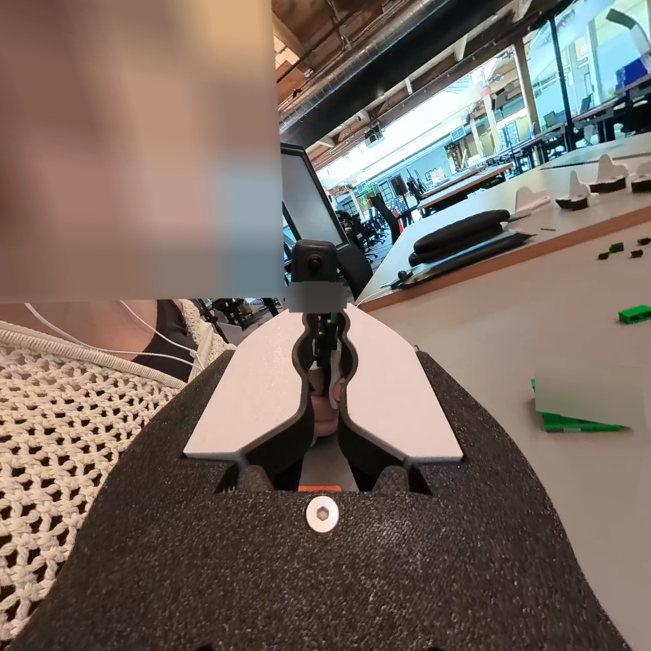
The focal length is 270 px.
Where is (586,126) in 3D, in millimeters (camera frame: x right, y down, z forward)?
(3403, -2586, 3558)

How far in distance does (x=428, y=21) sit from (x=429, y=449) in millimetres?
5522

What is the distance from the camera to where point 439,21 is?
3.596 metres

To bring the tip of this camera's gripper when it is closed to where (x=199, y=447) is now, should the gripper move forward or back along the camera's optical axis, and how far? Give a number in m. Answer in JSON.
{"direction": "back", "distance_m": 0.079}

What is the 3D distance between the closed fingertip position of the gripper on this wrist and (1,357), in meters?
0.187

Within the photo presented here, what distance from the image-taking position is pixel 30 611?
110 mm

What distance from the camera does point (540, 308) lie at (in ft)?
0.934

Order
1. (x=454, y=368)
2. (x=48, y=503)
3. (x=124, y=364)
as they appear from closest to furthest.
(x=48, y=503) < (x=124, y=364) < (x=454, y=368)

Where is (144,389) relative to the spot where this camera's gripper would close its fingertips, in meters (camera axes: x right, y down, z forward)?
(-0.133, 0.056, 0.057)

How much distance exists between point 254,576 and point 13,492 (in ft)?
0.510

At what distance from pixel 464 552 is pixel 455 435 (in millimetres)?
26

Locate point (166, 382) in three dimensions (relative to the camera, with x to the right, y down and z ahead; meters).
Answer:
(-0.124, 0.045, 0.214)

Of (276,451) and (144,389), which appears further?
(144,389)

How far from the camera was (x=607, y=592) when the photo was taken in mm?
102

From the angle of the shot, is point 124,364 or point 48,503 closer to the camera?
point 48,503

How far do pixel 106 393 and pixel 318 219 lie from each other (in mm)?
654

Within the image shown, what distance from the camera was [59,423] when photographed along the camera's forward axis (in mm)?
151

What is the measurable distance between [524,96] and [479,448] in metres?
7.206

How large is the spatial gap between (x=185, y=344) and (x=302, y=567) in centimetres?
26.5

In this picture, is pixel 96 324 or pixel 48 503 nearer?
pixel 48 503

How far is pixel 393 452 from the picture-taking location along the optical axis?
64 millimetres

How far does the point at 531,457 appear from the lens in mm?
157

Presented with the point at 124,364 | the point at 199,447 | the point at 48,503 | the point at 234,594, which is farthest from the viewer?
the point at 124,364

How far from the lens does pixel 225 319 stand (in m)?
4.928

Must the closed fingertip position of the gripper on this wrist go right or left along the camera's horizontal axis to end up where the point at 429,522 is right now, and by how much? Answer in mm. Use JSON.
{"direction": "right", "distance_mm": 18}

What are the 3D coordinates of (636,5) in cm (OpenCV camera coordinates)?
(393.8, -404.9, 345.3)

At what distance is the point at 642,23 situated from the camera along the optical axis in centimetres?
329.6
